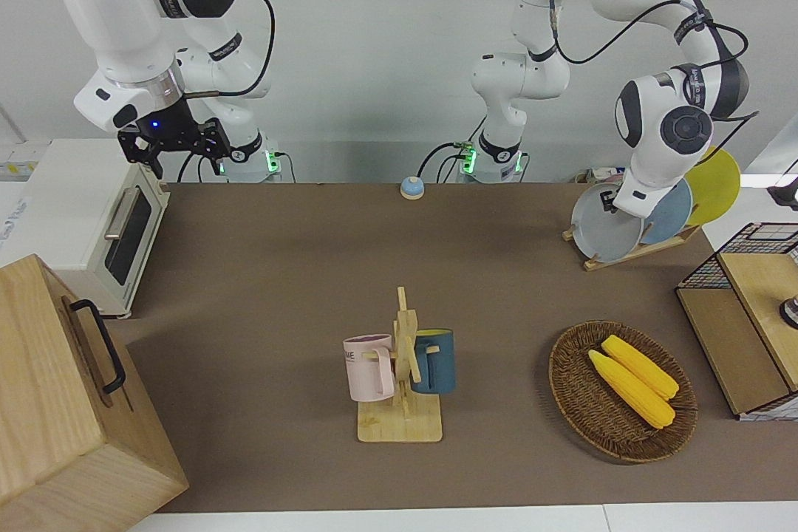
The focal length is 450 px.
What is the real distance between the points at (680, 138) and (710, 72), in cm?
13.5
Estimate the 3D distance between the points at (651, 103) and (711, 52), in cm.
13.0
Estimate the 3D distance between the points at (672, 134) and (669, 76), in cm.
12.1
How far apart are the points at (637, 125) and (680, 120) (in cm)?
7.0
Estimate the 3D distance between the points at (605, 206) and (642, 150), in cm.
21.5
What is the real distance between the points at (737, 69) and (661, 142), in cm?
16.8
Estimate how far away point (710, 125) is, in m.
0.666
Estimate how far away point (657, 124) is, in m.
0.687
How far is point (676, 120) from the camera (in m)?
0.674
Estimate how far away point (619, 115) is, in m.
0.778
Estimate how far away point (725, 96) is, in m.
0.703
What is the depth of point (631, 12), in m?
0.783
